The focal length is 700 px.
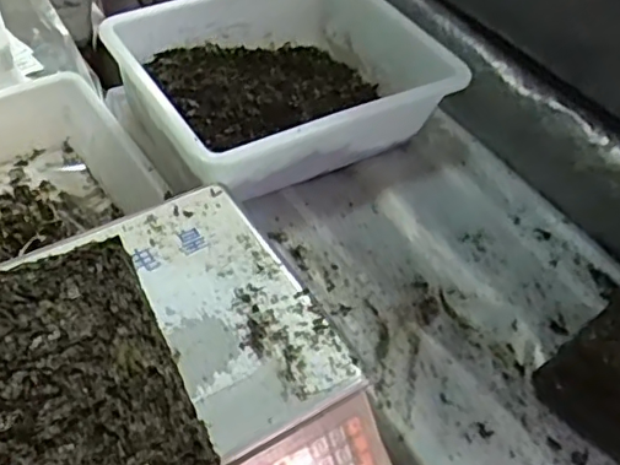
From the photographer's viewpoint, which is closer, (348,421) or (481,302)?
(348,421)

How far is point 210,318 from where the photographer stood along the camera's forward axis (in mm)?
571

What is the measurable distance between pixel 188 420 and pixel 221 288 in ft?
0.503

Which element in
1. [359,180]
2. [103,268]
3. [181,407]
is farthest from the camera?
[359,180]

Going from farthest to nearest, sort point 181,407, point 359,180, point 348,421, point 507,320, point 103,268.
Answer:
point 359,180 > point 507,320 > point 348,421 > point 103,268 > point 181,407

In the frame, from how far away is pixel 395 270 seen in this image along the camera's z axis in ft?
2.649

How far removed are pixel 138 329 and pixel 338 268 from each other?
324 mm

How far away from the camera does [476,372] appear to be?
2.432 ft

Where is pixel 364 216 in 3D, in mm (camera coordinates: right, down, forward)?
(59, -19, 851)

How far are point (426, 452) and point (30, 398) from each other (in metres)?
0.384

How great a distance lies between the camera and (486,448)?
693mm

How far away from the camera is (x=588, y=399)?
0.709 metres

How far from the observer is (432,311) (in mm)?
778

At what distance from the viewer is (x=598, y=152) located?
87.6cm

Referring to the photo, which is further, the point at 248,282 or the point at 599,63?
the point at 599,63

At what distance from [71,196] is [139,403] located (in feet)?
1.775

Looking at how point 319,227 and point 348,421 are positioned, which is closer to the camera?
point 348,421

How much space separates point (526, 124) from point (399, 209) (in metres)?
0.194

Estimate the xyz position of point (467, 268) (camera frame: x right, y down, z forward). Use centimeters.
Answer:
(16.8, 4.0, 82.7)

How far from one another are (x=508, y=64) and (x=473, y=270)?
0.916 feet

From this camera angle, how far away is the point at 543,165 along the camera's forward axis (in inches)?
36.19

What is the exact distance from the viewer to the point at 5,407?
0.434 m

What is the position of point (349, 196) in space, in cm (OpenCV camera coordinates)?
(4.3, -4.2, 86.3)
